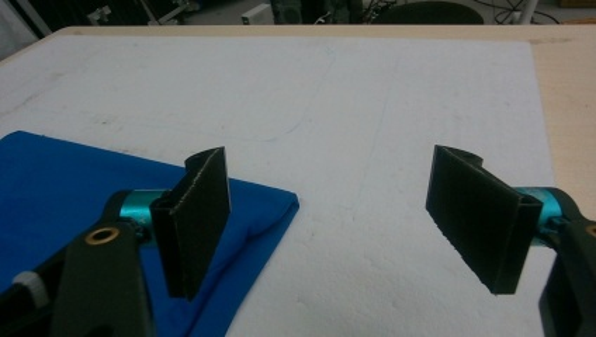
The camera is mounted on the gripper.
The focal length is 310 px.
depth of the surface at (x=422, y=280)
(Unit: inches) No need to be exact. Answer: It's roughly 7 inches from the lens.
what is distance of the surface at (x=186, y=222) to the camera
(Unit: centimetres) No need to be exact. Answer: Roughly 8 centimetres.
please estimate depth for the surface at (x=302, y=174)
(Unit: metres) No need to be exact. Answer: Looks like 0.24 metres.
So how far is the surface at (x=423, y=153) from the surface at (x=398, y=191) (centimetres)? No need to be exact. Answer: Close to 4 centimetres.
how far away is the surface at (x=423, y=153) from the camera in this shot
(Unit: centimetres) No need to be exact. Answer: Depth: 24 centimetres.
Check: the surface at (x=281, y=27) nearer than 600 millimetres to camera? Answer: yes
